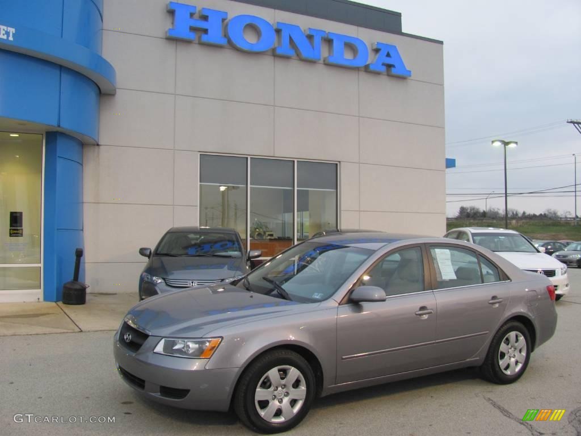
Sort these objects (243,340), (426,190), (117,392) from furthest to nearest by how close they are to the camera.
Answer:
1. (426,190)
2. (117,392)
3. (243,340)

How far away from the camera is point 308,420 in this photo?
4070 mm

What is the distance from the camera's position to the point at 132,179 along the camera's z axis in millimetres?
11398

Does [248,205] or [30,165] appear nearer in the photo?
[30,165]

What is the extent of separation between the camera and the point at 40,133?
32.0 feet

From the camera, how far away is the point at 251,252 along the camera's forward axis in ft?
28.6

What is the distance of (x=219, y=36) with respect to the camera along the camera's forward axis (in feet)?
40.0

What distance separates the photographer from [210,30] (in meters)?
12.1

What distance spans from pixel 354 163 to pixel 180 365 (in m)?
10.9

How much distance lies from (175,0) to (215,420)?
10.8m

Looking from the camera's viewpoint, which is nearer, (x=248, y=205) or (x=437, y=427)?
(x=437, y=427)

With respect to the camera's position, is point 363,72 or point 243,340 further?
point 363,72

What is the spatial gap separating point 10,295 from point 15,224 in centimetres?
146

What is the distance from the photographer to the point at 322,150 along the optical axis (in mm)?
13453

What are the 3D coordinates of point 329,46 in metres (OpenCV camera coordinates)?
(1.09, -4.80, 13.70)

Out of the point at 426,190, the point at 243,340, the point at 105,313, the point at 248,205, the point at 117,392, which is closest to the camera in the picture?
the point at 243,340

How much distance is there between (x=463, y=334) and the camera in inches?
187

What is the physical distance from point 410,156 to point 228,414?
11840 mm

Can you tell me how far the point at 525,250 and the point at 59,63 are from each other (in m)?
10.4

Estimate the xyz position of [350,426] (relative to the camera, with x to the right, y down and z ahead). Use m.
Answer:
(0.49, 1.69, 3.99)

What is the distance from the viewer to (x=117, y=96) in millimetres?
11305

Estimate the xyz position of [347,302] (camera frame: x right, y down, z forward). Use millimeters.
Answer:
(488, 721, 4195)

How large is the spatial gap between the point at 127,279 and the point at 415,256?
8227 millimetres
